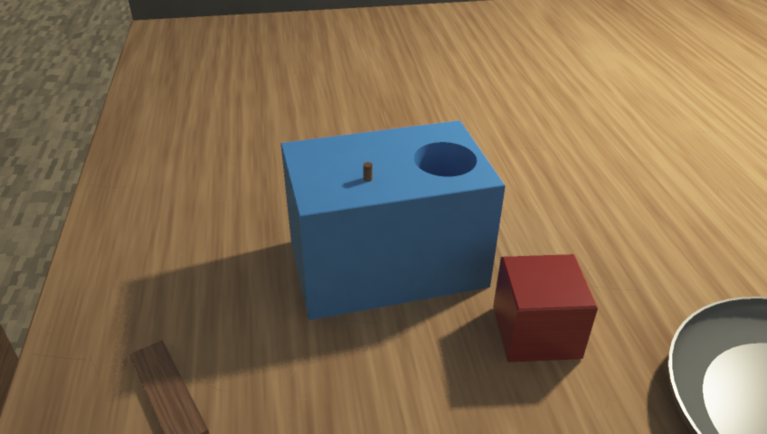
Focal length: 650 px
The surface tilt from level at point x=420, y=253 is 90 degrees.
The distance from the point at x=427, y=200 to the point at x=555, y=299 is 8.5 cm.
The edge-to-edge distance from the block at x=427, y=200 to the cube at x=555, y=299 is 1.7 cm.
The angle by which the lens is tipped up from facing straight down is 52 degrees.
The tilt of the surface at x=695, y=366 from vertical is 71 degrees.
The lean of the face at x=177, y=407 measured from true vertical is 90 degrees.
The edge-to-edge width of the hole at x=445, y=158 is 3.7 cm.
